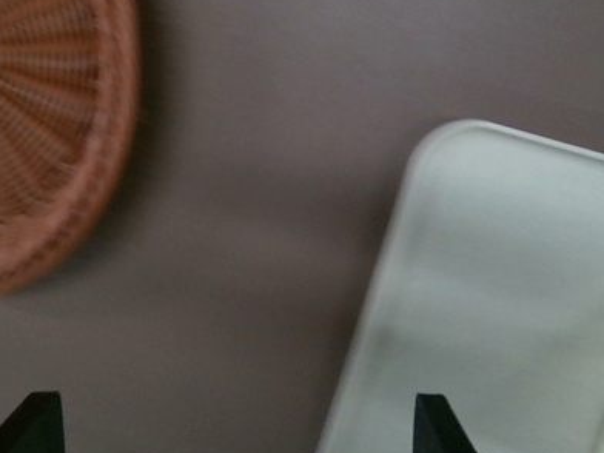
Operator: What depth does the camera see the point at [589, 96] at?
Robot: 31.8 cm
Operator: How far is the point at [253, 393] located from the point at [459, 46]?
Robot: 24.7 cm
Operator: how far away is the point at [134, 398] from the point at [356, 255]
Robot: 18.5 cm
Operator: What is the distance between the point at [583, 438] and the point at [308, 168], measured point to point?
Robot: 22.7 cm
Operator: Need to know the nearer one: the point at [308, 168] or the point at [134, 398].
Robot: the point at [308, 168]
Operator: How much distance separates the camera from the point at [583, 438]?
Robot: 35.8 cm
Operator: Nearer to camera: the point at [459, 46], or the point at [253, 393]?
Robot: the point at [459, 46]
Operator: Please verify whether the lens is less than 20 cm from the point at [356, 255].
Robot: no
